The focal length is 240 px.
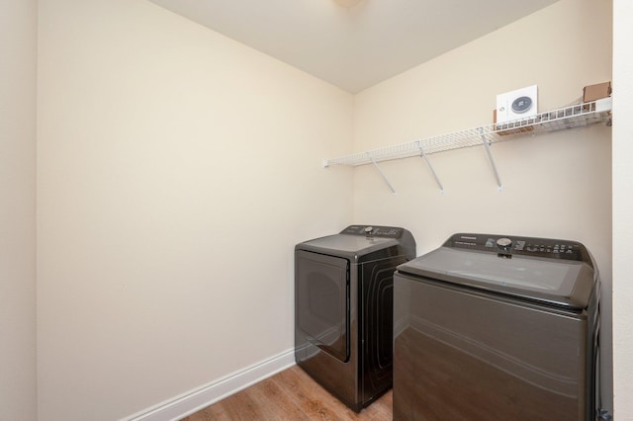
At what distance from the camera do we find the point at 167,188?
153cm

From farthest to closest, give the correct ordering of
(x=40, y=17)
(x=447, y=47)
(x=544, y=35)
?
(x=447, y=47), (x=544, y=35), (x=40, y=17)

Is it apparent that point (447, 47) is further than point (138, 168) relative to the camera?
Yes

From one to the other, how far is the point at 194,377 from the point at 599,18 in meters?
3.14

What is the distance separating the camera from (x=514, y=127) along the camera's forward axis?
1352 millimetres

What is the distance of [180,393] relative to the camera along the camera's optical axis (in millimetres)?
1566

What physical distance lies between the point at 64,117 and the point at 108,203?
46 centimetres

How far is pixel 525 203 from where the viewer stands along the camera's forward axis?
1518 mm

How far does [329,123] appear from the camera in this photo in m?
2.42

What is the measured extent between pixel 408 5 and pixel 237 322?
239 centimetres

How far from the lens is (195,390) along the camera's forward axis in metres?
1.62

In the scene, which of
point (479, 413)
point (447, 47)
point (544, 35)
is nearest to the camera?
point (479, 413)

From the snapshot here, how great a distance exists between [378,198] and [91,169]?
2105 millimetres

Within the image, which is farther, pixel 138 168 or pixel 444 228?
pixel 444 228

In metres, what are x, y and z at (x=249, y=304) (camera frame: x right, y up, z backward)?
(-0.51, -0.73, -1.88)

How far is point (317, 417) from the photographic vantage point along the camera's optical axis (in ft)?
5.07

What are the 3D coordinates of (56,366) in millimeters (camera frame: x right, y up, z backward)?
(-1293, -776, -1216)

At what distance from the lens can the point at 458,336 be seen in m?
1.03

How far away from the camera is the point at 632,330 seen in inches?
28.5

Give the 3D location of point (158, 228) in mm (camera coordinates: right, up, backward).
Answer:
(-969, -112, -1500)

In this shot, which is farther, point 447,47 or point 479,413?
point 447,47

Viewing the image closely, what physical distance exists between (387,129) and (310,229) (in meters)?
1.18

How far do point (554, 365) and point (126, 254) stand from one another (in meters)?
1.99
